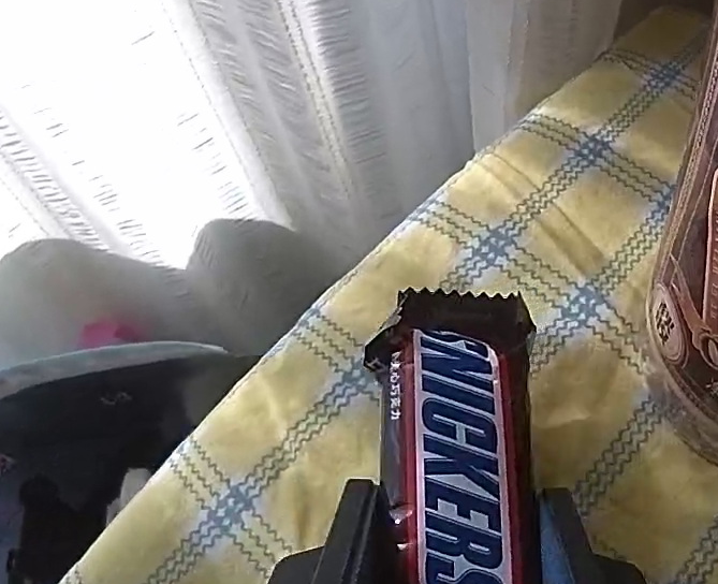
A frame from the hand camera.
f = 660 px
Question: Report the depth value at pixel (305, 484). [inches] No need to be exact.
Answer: Approx. 5 inches.

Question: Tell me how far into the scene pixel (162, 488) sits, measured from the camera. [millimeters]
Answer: Approx. 141 millimeters.

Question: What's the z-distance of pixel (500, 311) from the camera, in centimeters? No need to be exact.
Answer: Approx. 13 centimeters.

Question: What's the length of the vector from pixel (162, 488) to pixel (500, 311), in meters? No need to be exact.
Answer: Approx. 0.08 meters.

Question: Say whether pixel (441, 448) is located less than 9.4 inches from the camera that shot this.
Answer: Yes.

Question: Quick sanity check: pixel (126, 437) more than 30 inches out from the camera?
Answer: No.

